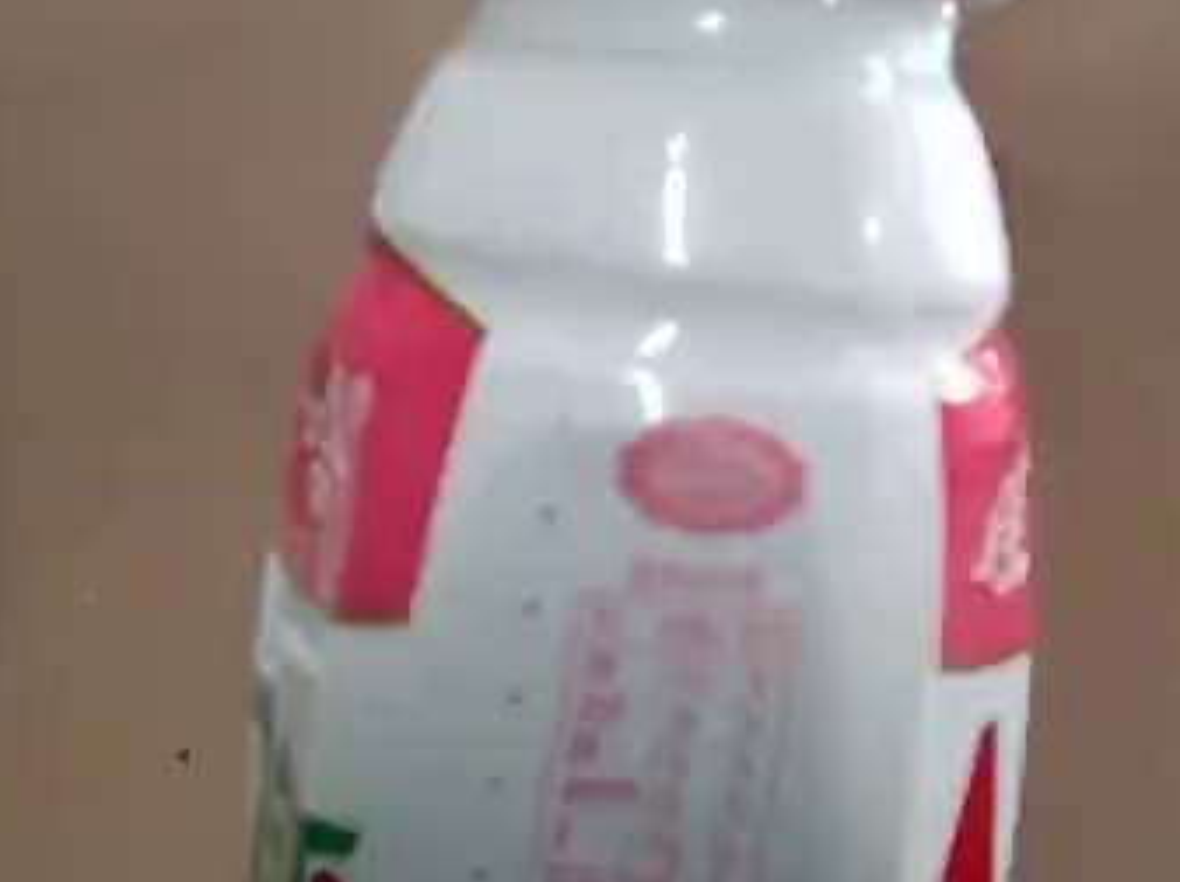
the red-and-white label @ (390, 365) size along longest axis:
2.3 cm
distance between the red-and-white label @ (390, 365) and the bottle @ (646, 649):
2.4 cm
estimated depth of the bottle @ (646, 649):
8.5 cm
